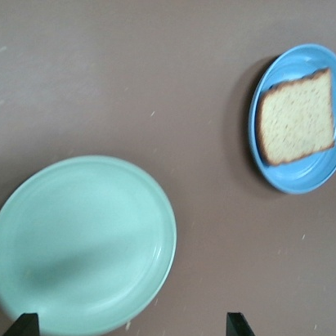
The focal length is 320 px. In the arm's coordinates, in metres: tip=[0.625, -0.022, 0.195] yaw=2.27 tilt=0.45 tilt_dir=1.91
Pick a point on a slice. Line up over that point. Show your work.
Slice: at (296, 118)
Spot straight below the gripper: (68, 219)
Offset right in the image ≈ 0.308 m
Offset up in the image ≈ 0.102 m
Image right, in the arm's axes = (cos(yaw), sin(yaw)) = (cos(2.27), sin(2.27)) = (-0.644, 0.765)
Image up, in the arm's axes = (-sin(yaw), cos(yaw)) = (-0.765, -0.644)
Move = offset right * image right + offset up * image up = 0.308 * (-0.644, 0.765) + 0.102 * (-0.765, -0.644) = (-0.276, 0.170) m
Target = tip + move = (0.625, -0.022) + (-0.276, 0.170) = (0.349, 0.148) m
Distance to move = sqrt((-0.276)^2 + 0.170^2) = 0.324 m
Already lined up (within 0.02 m)? 0.324 >= 0.02, so no
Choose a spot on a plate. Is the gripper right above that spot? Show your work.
Plate: at (302, 176)
Spot straight below the gripper: (68, 219)
Offset right in the image ≈ 0.347 m
Offset up in the image ≈ 0.017 m
Image right, in the arm's axes = (cos(yaw), sin(yaw)) = (cos(2.27), sin(2.27)) = (-0.644, 0.765)
Image up, in the arm's axes = (-sin(yaw), cos(yaw)) = (-0.765, -0.644)
Move = offset right * image right + offset up * image up = 0.347 * (-0.644, 0.765) + 0.017 * (-0.765, -0.644) = (-0.236, 0.255) m
Target = tip + move = (0.625, -0.022) + (-0.236, 0.255) = (0.389, 0.233) m
Distance to move = sqrt((-0.236)^2 + 0.255^2) = 0.347 m
Lined up (within 0.02 m)? 0.347 >= 0.02, so no
